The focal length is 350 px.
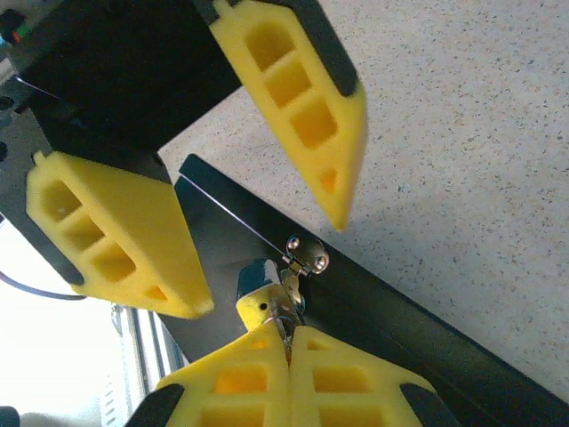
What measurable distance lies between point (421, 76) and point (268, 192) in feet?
0.674

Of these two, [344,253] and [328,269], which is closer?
[328,269]

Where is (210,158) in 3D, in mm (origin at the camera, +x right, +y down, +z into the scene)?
(-108, -83, 495)

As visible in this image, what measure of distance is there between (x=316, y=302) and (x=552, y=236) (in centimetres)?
21.6

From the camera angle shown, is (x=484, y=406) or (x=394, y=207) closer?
(x=484, y=406)

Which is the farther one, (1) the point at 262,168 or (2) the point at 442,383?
(1) the point at 262,168

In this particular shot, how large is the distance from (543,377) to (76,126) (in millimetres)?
298

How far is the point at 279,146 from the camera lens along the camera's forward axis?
0.430m

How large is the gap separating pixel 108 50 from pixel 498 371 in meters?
0.155

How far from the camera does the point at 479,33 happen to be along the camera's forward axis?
337mm

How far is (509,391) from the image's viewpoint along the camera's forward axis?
0.108 meters

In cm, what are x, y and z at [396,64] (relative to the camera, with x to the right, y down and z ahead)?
(12.1, -16.7, 37.9)

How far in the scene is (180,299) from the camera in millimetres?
103

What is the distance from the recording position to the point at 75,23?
3.52 inches

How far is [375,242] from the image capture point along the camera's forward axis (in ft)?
1.055

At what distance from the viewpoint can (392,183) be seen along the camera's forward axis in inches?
13.11

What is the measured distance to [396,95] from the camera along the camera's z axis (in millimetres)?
365

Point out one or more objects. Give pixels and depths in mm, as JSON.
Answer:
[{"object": "key", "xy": [282, 318], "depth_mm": 99}]
